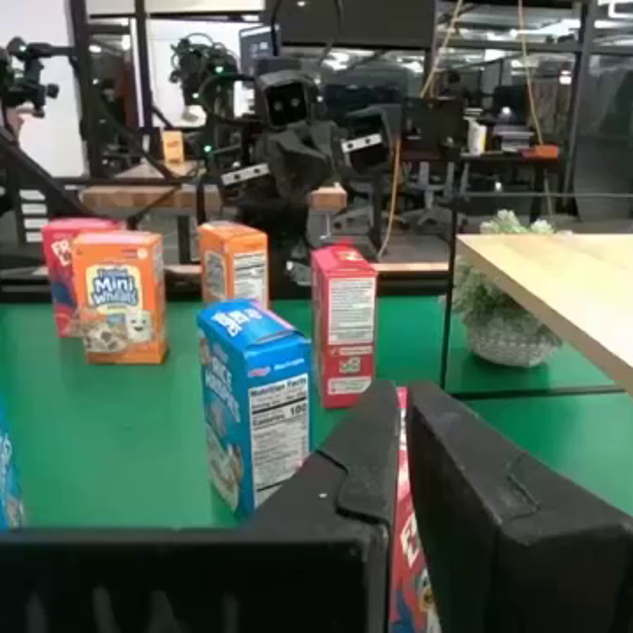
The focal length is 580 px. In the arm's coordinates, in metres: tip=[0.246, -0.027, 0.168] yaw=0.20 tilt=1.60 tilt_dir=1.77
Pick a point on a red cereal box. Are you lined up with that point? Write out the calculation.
Red cereal box: at (343, 271)
Spot straight below the gripper: below the picture
Gap right in the picture ≈ -0.020 m
Gap up in the picture ≈ 0.338 m
Picture right, in the arm's axes = (cos(yaw), sin(yaw)) = (cos(0.20), sin(0.20)) = (0.980, 0.199)
Picture up, in the arm's axes = (-sin(yaw), cos(yaw)) = (-0.199, 0.980)
Move = gap right × picture right + gap up × picture up = -0.020 × (0.980, 0.199) + 0.338 × (-0.199, 0.980) = (-0.087, 0.327) m
Target = tip + move = (0.246, -0.027) + (-0.087, 0.327) = (0.159, 0.300) m
Distance to move = √((-0.087)² + 0.327²) = 0.338 m
Lined up (within 0.02 m)? 0.338 ≥ 0.02, so no
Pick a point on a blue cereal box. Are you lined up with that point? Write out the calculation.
Blue cereal box: at (252, 345)
Spot straight below the gripper: below the picture
Gap right in the picture ≈ -0.062 m
Gap up in the picture ≈ 0.172 m
Picture right, in the arm's axes = (cos(yaw), sin(yaw)) = (cos(0.20), sin(0.20)) = (0.980, 0.199)
Picture up, in the arm's axes = (-sin(yaw), cos(yaw)) = (-0.199, 0.980)
Move = gap right × picture right + gap up × picture up = -0.062 × (0.980, 0.199) + 0.172 × (-0.199, 0.980) = (-0.095, 0.156) m
Target = tip + move = (0.246, -0.027) + (-0.095, 0.156) = (0.151, 0.129) m
Distance to move = √((-0.095)² + 0.156²) = 0.183 m
Lined up (within 0.02 m)? 0.183 ≥ 0.02, so no
